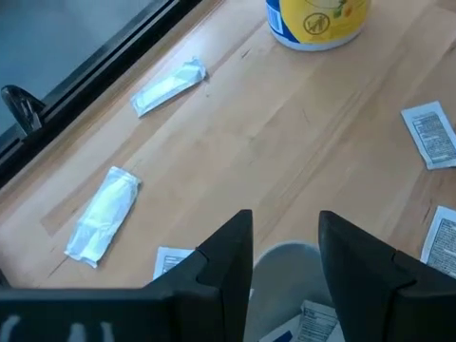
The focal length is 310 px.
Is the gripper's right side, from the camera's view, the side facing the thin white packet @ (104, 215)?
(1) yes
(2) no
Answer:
(2) no
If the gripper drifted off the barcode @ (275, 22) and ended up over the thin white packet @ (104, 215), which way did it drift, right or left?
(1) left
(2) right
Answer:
(1) left
